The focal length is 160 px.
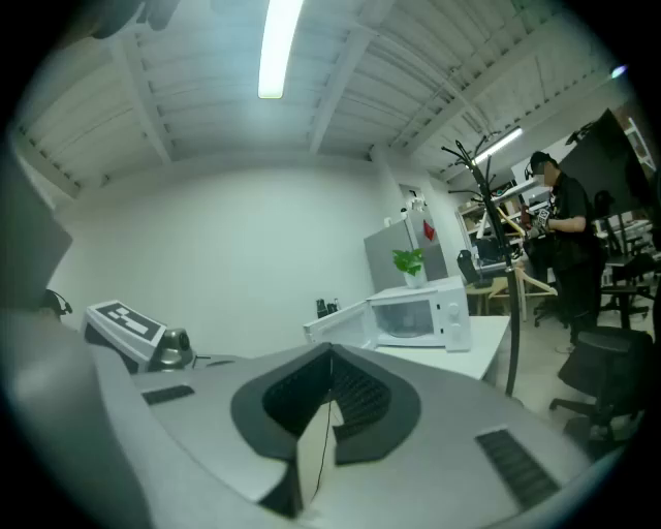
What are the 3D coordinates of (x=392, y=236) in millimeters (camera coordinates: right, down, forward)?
(517, -235, 1236)

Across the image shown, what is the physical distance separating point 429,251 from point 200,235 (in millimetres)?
1916

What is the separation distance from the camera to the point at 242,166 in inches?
53.20

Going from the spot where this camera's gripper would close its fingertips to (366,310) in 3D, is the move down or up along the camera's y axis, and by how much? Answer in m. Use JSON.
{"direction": "down", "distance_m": 0.168}

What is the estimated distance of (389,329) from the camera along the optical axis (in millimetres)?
800

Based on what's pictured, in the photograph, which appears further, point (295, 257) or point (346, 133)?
point (346, 133)

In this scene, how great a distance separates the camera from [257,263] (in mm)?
1225

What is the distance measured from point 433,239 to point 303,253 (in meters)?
1.174

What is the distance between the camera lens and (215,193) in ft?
3.957

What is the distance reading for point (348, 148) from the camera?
6.305 ft

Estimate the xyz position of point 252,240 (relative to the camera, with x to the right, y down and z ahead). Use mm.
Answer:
(-671, -206, 1249)

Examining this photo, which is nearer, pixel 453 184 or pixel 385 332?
pixel 385 332

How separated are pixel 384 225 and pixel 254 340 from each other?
1.781m

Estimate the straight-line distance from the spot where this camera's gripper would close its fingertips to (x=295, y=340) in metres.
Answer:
1.267

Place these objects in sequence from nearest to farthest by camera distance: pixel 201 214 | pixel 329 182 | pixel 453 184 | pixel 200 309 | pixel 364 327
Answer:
pixel 364 327 → pixel 200 309 → pixel 201 214 → pixel 329 182 → pixel 453 184

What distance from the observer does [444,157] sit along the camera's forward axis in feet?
7.604

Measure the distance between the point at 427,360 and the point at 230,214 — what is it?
167.3cm

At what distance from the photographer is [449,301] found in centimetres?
47.0

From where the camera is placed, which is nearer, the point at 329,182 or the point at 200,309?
the point at 200,309

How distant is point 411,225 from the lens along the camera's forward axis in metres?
1.083

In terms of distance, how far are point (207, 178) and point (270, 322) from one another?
1.526 meters

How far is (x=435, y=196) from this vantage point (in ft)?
6.818

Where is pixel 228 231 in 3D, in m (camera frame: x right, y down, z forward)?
(-0.877, -0.279, 1.192)

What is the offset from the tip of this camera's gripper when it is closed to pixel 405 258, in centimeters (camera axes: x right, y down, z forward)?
(34.3, -7.8, 55.8)

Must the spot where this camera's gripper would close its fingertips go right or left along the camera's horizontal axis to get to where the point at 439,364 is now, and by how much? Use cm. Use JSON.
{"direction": "right", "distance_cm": 39.5}

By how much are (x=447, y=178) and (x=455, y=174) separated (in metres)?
0.213

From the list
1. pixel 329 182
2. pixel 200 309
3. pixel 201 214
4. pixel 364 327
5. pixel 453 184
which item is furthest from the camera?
pixel 453 184
